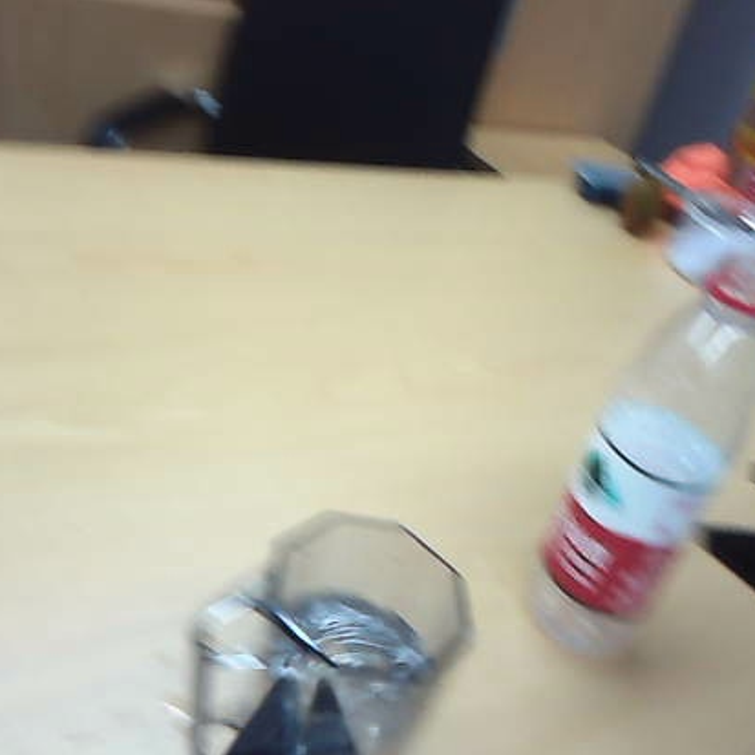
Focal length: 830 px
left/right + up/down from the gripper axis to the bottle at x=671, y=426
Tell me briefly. Move 14.6cm right and 13.6cm down.
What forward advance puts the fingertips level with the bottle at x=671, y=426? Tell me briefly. It's 27.8cm.
